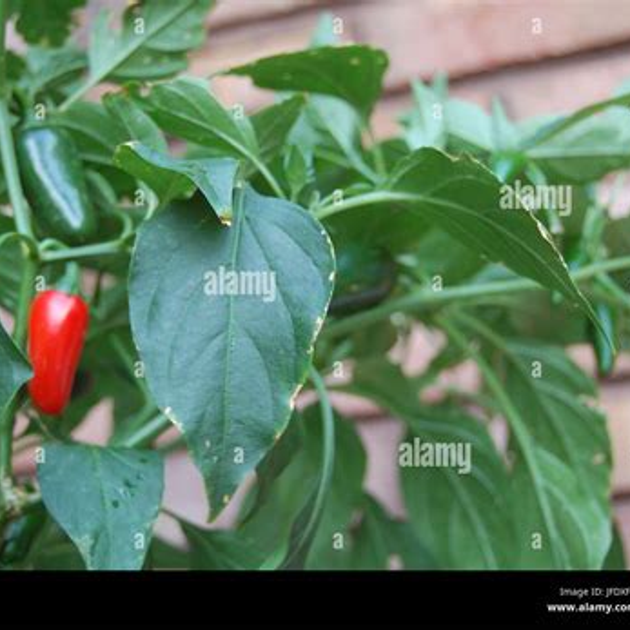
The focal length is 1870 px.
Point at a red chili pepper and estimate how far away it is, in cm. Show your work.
Location: (55, 347)
Endpoints: (49, 414), (60, 293)
Span in the image = √((60 − 49)² + (414 − 293)²) = 121 px
Actual span ≈ 4.4 cm
Distance from the camera = focal length × actual span / span in the image = 1870 × 4.4 / 121 = 68.0 cm
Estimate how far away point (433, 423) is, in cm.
83.9
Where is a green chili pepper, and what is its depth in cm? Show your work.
Location: (55, 184)
Endpoints: (33, 124), (78, 244)
Span in the image = √((78 − 33)² + (244 − 124)²) = 128 px
Actual span ≈ 4.9 cm
Distance from the camera = focal length × actual span / span in the image = 1870 × 4.9 / 128 = 71.6 cm
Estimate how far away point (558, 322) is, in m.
0.830
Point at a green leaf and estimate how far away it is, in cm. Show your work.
Location: (227, 331)
Endpoints: (213, 512), (238, 193)
Span in the image = √((238 − 213)² + (512 − 193)²) = 320 px
Actual span ≈ 10.4 cm
Distance from the camera = focal length × actual span / span in the image = 1870 × 10.4 / 320 = 60.8 cm
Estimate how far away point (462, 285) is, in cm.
80.0
